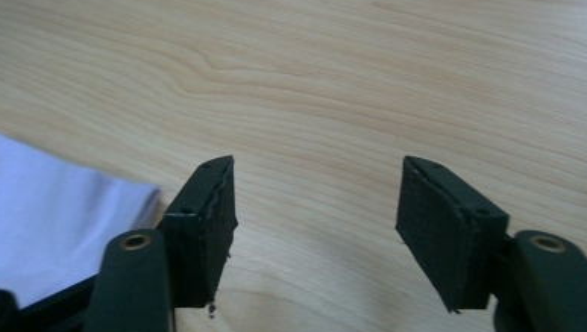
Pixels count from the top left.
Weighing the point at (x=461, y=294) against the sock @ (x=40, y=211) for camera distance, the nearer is the point at (x=461, y=294).
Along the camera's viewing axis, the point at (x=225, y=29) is 0.236 m out.
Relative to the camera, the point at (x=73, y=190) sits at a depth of 0.159 m.
